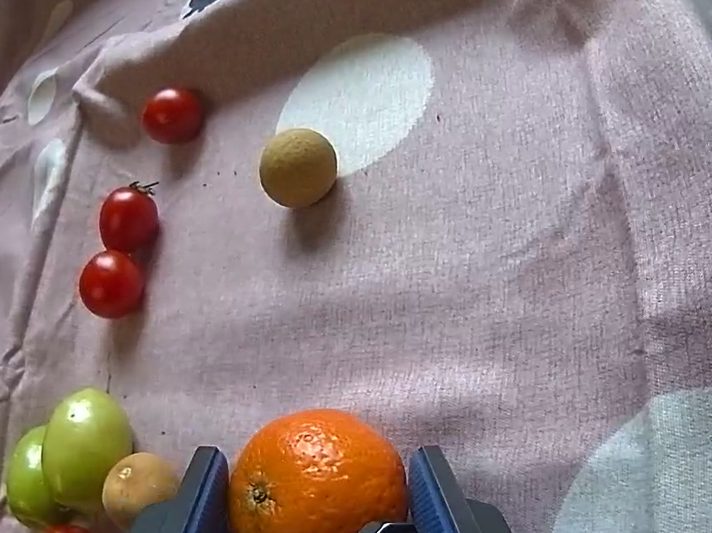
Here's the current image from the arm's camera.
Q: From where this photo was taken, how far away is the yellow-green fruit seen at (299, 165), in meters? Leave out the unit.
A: 0.158
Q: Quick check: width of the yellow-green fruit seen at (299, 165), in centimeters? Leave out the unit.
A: 2.5
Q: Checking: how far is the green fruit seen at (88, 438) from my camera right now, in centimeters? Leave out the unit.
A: 16.2
